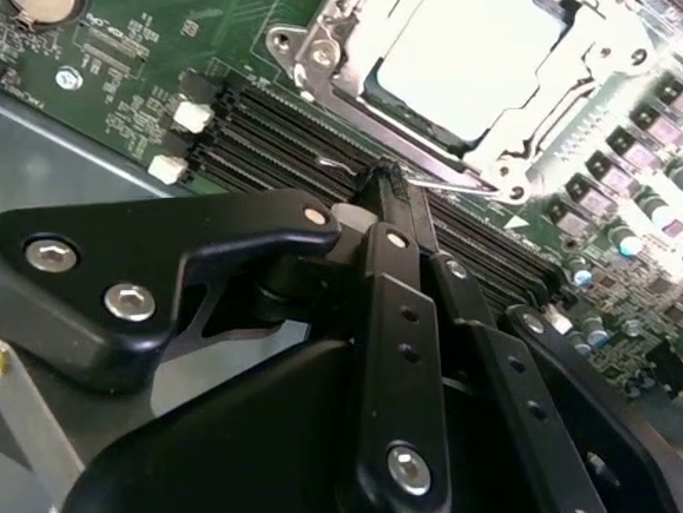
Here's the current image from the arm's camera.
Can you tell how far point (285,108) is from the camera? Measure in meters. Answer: 0.177 m
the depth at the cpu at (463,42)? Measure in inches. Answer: 6.2 in
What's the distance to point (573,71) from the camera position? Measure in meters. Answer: 0.163 m
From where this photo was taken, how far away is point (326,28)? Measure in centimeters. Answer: 16.0 cm
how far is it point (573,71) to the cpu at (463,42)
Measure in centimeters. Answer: 3.6 cm
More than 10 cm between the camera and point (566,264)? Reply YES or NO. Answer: YES
